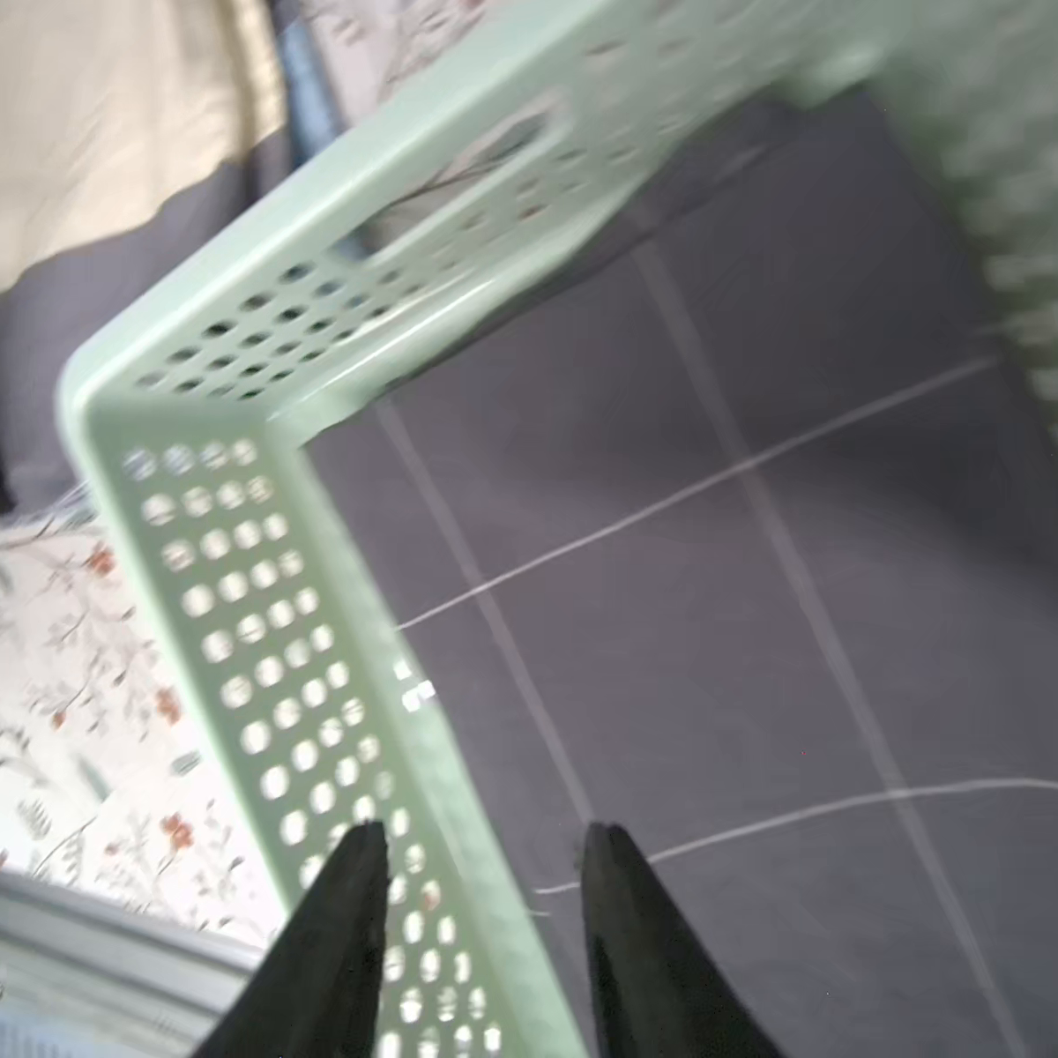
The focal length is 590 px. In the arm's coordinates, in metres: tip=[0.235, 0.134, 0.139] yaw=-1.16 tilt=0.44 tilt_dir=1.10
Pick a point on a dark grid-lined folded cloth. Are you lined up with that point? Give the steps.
Dark grid-lined folded cloth: at (769, 596)
Spot straight below the gripper: (588, 651)
Error right in the picture ≈ 0.050 m
Error up in the picture ≈ 0.023 m
Picture right, in the arm's axes = (cos(yaw), sin(yaw)) = (cos(-1.16), sin(-1.16)) = (0.399, -0.917)
Picture up, in the arm's axes = (-sin(yaw), cos(yaw)) = (0.917, 0.399)
Move = error right × picture right + error up × picture up = 0.050 × (0.399, -0.917) + 0.023 × (0.917, 0.399) = (0.041, -0.037) m
Target = tip + move = (0.235, 0.134) + (0.041, -0.037) = (0.276, 0.097) m
Length of the move = √(0.041² + (-0.037)²) = 0.055 m
Lined up (within 0.02 m)? 0.055 ≥ 0.02, so no
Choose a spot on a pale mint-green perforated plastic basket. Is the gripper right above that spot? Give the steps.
Pale mint-green perforated plastic basket: at (257, 642)
Spot straight below the gripper: (588, 651)
Error right in the picture ≈ -0.110 m
Error up in the picture ≈ -0.001 m
Picture right, in the arm's axes = (cos(yaw), sin(yaw)) = (cos(-1.16), sin(-1.16)) = (0.399, -0.917)
Picture up, in the arm's axes = (-sin(yaw), cos(yaw)) = (0.917, 0.399)
Move = error right × picture right + error up × picture up = -0.110 × (0.399, -0.917) + (-0.001) × (0.917, 0.399) = (-0.045, 0.100) m
Target = tip + move = (0.235, 0.134) + (-0.045, 0.100) = (0.190, 0.234) m
Length of the move = √((-0.045)² + 0.100²) = 0.110 m
Lined up (within 0.02 m)? 0.110 ≥ 0.02, so no
